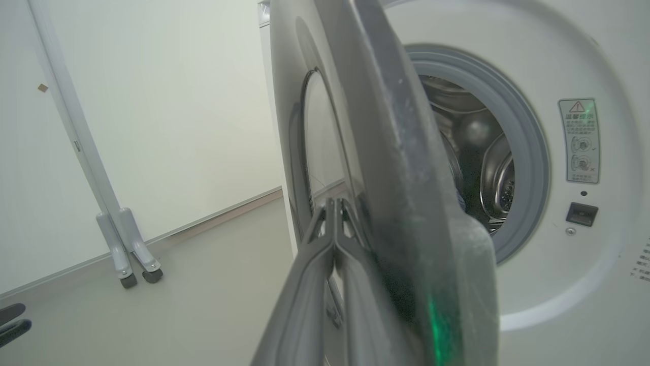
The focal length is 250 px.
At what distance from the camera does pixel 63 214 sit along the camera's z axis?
737 mm

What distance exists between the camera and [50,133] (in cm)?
69.4
